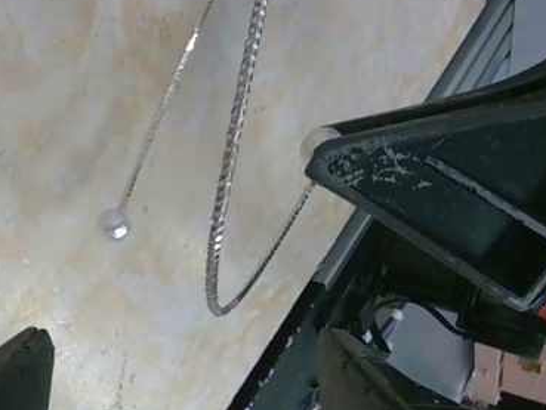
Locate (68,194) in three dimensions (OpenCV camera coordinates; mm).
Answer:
(-73, -4, 220)

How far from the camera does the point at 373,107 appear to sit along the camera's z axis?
1.453 feet

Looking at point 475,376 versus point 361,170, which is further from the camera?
point 475,376

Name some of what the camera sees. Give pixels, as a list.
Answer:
- bangle (228, 173)

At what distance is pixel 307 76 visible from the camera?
0.355 metres

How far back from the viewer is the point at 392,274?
490 millimetres

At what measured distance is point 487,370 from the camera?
3.174 feet

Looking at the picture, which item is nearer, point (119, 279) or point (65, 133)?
point (65, 133)

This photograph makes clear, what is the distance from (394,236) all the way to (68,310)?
302mm

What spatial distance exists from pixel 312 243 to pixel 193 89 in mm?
167

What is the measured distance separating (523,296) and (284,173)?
17.3cm

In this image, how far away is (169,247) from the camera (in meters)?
0.280

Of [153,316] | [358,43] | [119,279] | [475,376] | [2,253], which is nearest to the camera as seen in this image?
[2,253]

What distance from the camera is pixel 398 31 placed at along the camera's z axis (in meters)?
0.449

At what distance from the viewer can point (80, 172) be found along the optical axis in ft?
0.733

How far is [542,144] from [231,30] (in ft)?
0.458

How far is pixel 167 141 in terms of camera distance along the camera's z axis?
0.263 m

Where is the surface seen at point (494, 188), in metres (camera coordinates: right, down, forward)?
(0.067, -0.004, 0.209)
